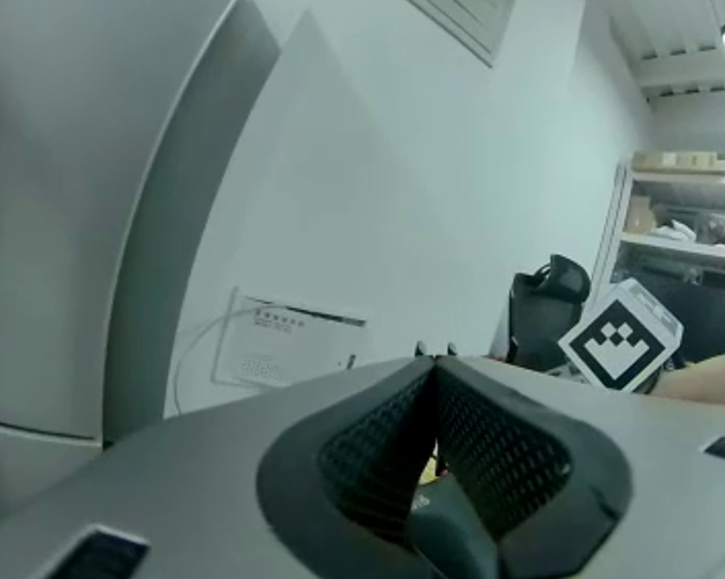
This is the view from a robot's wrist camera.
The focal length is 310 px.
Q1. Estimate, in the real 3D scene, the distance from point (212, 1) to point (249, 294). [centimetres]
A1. About 53.2cm.

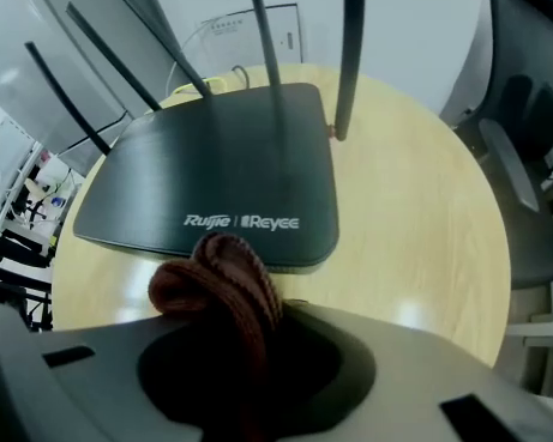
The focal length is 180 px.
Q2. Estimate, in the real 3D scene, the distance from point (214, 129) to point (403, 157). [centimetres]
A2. About 18.4cm.

